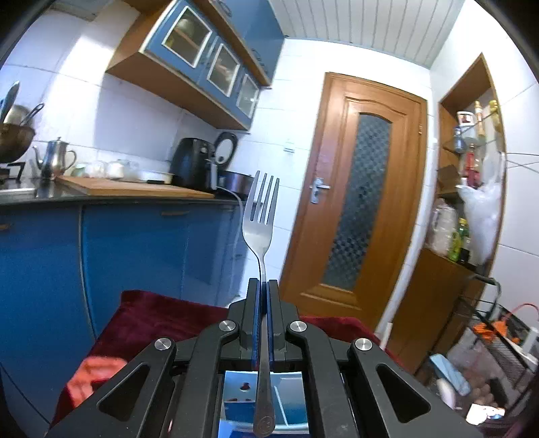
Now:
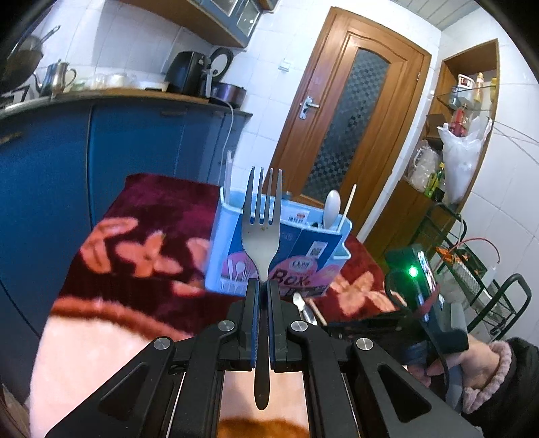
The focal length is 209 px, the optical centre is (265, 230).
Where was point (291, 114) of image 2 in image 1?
[302, 199]
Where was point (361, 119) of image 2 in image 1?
[374, 192]
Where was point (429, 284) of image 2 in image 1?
moved
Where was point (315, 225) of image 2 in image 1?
hidden
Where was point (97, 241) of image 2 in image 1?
[84, 382]
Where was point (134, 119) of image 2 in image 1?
[131, 222]
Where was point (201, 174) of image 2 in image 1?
[213, 273]
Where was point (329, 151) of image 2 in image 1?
[345, 233]
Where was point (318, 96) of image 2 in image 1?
[327, 176]
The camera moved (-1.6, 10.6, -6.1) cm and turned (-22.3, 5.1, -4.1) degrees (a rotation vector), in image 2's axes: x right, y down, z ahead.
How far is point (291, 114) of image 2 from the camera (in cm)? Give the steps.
Same point in image 1: (302, 199)
Lens distortion: too large to triangulate
Depth: about 131.3 cm
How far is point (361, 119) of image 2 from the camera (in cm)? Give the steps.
Same point in image 1: (374, 192)
Lens distortion: too large to triangulate
Depth: about 121.7 cm
